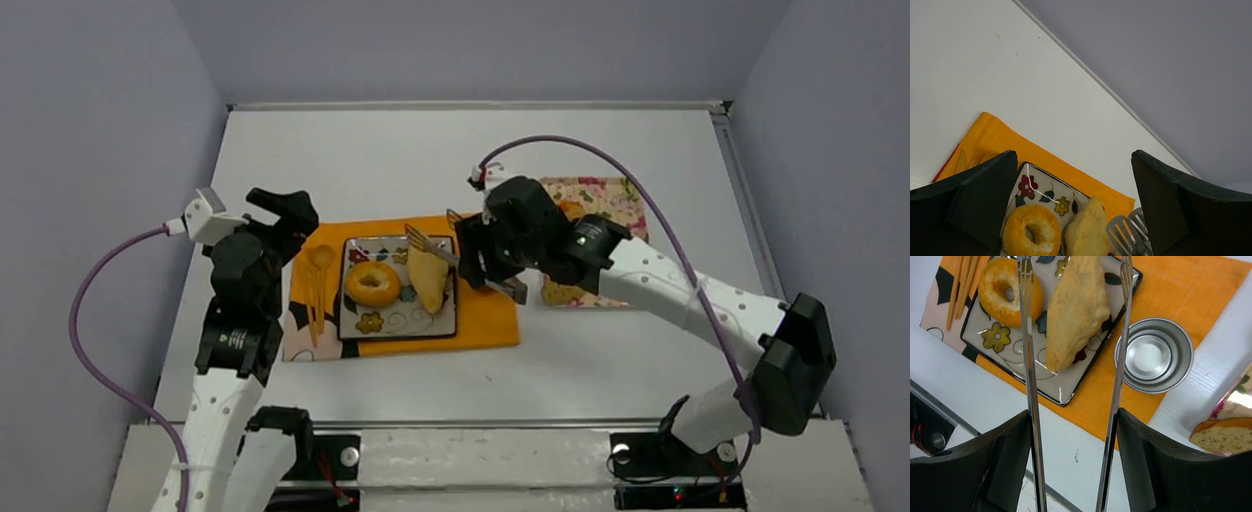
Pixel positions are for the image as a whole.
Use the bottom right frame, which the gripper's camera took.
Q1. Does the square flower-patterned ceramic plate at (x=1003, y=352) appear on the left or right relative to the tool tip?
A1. left

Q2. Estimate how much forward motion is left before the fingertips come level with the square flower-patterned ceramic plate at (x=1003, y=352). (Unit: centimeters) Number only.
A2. 16.6

